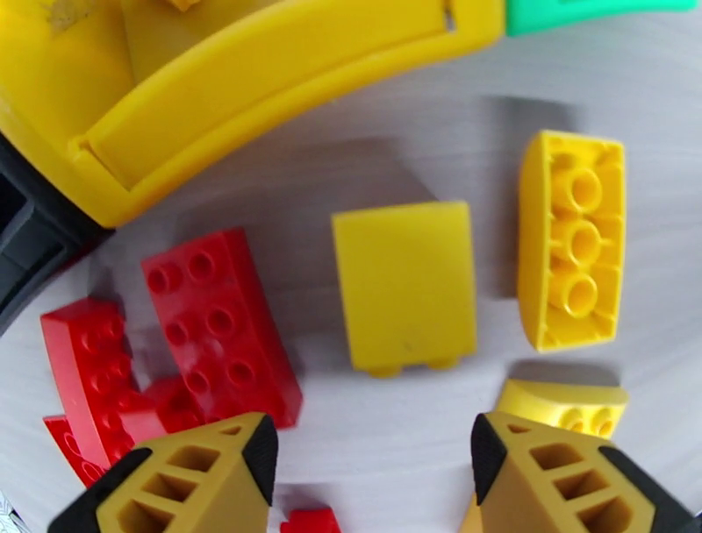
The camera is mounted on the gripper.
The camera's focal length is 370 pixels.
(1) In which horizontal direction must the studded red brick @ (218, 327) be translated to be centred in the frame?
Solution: Right
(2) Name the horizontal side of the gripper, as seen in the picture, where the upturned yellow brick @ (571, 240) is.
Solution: Right
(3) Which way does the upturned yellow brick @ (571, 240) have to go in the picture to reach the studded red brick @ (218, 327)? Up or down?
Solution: Down
